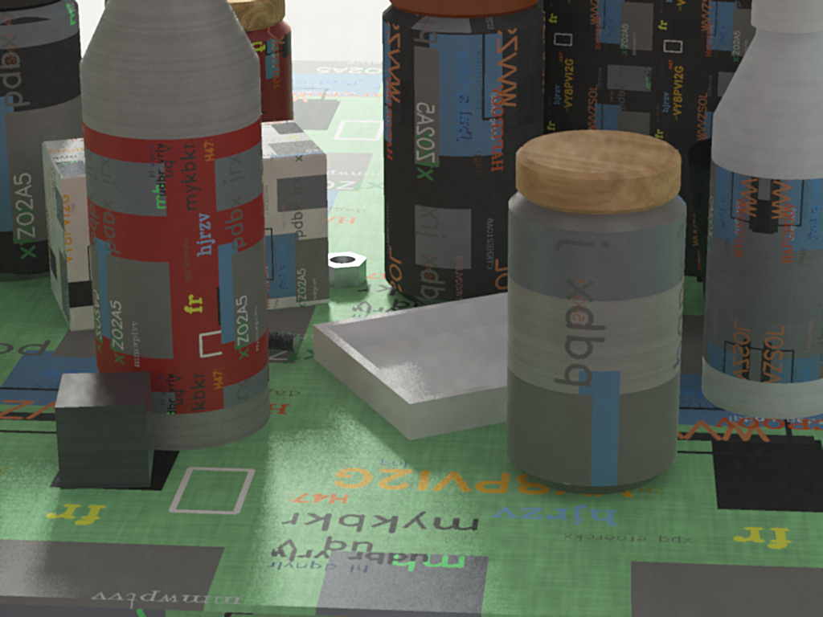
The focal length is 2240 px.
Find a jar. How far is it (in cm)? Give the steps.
Location: (595, 310)
Endpoints: (590, 493), (599, 130)
Span in the image = √((599 − 590)² + (493 − 130)²) = 363 px
Real span ≈ 13.1 cm
Distance = focal length × real span ÷ span in the image = 2240 × 13.1 ÷ 363 = 80.8 cm
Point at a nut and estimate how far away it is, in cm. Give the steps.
Location: (346, 270)
Endpoints: (329, 270), (366, 270)
Span in the image = 366 − 329 = 37 px
Real span ≈ 1.8 cm
Distance = focal length × real span ÷ span in the image = 2240 × 1.8 ÷ 37 = 109.0 cm
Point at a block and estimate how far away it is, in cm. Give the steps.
Location: (104, 430)
Endpoints: (102, 373), (106, 488)
Span in the image = √((106 − 102)² + (488 − 373)²) = 115 px
Real span ≈ 4.4 cm
Distance = focal length × real span ÷ span in the image = 2240 × 4.4 ÷ 115 = 85.7 cm
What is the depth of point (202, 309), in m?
0.831
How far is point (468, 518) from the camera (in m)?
0.791
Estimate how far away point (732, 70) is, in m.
0.992
